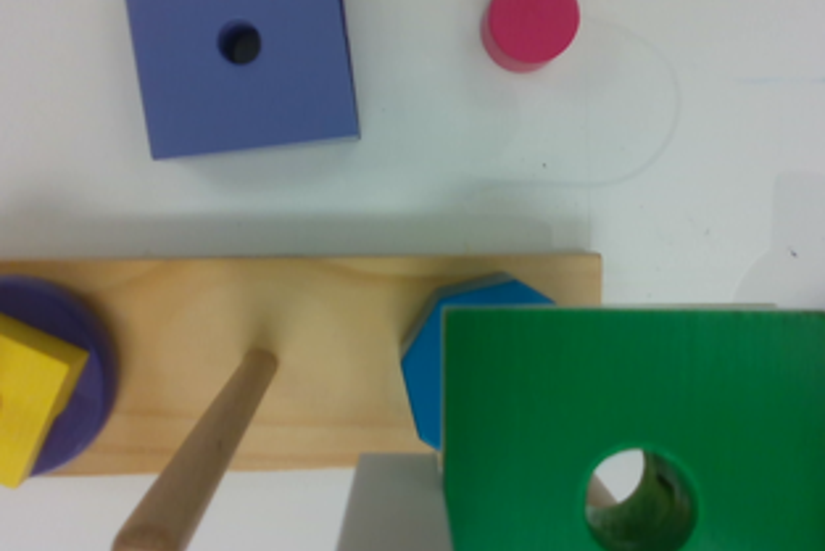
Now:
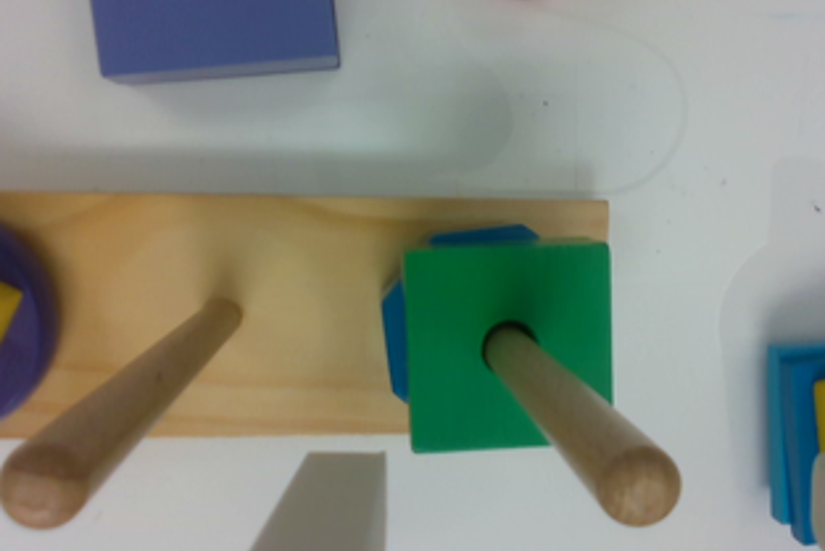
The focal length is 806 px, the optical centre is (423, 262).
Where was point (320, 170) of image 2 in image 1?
[343, 230]
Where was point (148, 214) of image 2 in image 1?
[194, 277]
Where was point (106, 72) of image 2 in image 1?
[157, 156]
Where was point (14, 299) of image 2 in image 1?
[82, 359]
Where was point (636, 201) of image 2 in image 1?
[628, 251]
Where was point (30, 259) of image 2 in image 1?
[93, 321]
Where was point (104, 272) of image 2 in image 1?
[156, 329]
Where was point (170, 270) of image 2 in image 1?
[213, 325]
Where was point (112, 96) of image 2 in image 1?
[158, 170]
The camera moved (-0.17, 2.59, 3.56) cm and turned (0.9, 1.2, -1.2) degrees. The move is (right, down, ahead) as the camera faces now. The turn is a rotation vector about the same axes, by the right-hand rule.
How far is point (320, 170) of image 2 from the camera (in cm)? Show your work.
Same point in image 1: (343, 230)
Lens distortion: small
With the camera's turn undone = (343, 230) rotated by (-0.9, -1.2, 1.2) degrees = (327, 241)
Shift in y = 241 − 170 = 71 px
Pixels from centre = 241 − 262 = -21 px
Depth = (focal length × move down − pixels from centre × move ahead) ÷ shift = (806 × 2.59 − (-21) × 3.56) ÷ 71 = (2087.54 − (-74.76)) ÷ 71 = 2162.3 ÷ 71 = 30.5 cm
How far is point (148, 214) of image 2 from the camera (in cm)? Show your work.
Same point in image 1: (194, 277)
Lens distortion: small
With the camera's turn undone = (194, 277) rotated by (-0.9, -1.2, 1.2) degrees = (175, 285)
Shift in y = 285 − 214 = 71 px
Pixels from centre = 285 − 262 = 23 px
Depth = (focal length × move down − pixels from centre × move ahead) ÷ shift = (806 × 2.59 − 23 × 3.56) ÷ 71 = (2087.54 − 81.88) ÷ 71 = 2005.66 ÷ 71 = 28.2 cm
